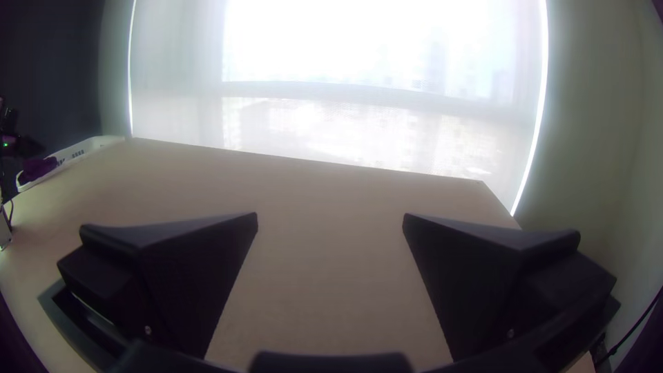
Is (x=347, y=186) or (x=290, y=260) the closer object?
(x=290, y=260)

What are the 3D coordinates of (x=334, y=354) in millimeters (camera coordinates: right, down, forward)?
(2, 165, 149)

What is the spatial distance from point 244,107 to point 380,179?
1.885 ft

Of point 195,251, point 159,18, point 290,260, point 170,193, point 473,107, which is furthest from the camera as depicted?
point 159,18

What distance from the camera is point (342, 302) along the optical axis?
20.7 cm

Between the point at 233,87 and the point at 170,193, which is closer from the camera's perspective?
the point at 170,193

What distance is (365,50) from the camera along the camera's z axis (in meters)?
0.667

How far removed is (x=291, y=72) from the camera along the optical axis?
0.738 meters

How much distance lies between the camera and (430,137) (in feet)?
2.315

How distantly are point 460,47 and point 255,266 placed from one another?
2.484 ft

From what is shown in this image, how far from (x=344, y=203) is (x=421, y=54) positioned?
1.697 feet

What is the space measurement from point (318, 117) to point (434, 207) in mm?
490

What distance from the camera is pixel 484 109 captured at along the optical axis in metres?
0.636

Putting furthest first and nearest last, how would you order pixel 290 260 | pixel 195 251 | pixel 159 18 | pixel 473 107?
pixel 159 18 > pixel 473 107 > pixel 290 260 > pixel 195 251

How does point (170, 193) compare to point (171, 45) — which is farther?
point (171, 45)

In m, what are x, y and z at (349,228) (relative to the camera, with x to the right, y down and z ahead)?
(0.026, 0.101, 0.333)

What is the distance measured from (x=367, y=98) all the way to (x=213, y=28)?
647 millimetres

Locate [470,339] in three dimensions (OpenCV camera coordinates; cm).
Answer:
(4.3, 5.7, 4.8)

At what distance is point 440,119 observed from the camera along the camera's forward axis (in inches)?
26.79

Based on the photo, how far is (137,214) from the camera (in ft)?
0.955

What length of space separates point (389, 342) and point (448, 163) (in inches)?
26.16

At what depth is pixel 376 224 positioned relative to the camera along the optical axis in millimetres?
346

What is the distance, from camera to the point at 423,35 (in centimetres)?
61.2
